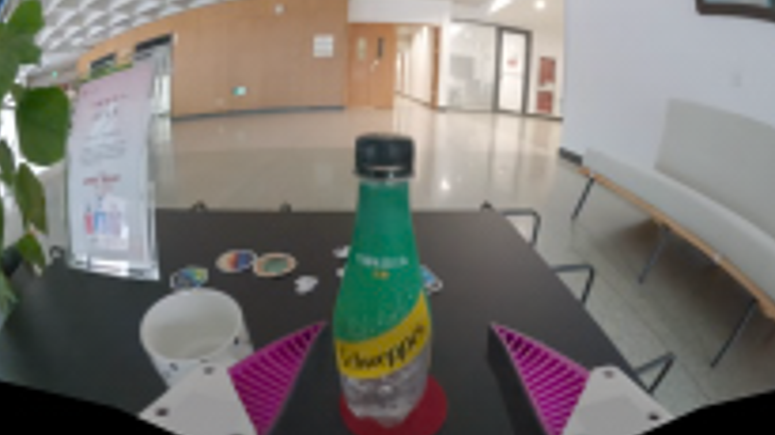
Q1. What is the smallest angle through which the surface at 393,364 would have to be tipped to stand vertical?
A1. 1 deg

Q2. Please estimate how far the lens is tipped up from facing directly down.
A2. 67 deg

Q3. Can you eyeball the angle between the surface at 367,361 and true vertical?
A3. 1 deg

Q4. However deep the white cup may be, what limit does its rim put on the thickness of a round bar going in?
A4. 8.1 centimeters

